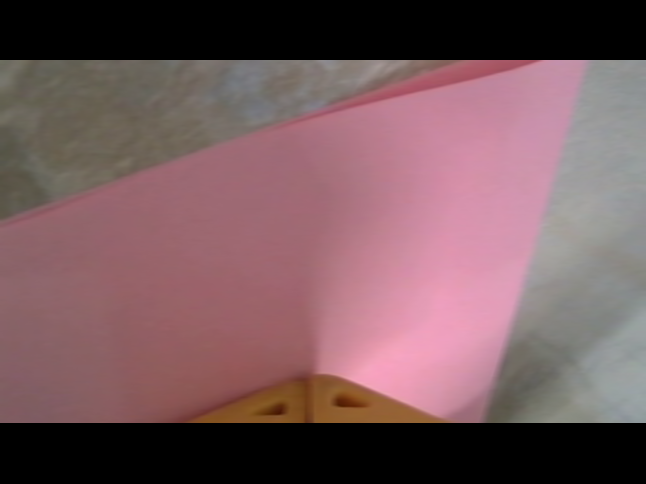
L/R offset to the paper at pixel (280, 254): 4 millimetres to the left.
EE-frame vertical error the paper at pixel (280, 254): 36 millimetres up.
